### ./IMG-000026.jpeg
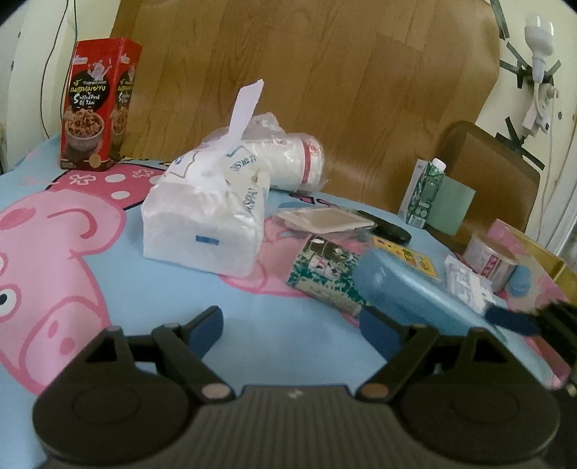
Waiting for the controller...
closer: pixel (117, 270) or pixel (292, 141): Pixel (117, 270)
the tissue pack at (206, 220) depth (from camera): 171 millimeters
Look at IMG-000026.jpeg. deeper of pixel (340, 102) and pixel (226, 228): Pixel (340, 102)
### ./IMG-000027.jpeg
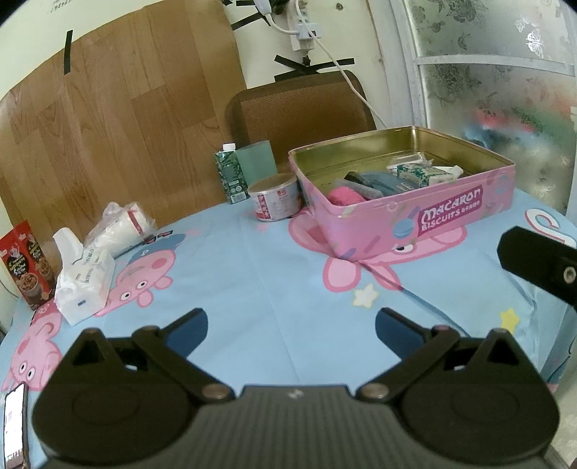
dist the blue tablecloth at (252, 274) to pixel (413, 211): 205 millimeters
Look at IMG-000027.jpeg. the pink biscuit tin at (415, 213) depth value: 282 millimeters
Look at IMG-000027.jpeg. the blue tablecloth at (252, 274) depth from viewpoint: 325 millimeters
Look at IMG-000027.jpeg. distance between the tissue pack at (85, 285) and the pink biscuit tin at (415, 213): 466 millimeters
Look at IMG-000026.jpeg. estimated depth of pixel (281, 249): 248 millimeters
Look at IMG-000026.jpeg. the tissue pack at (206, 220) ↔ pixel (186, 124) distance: 350 millimeters
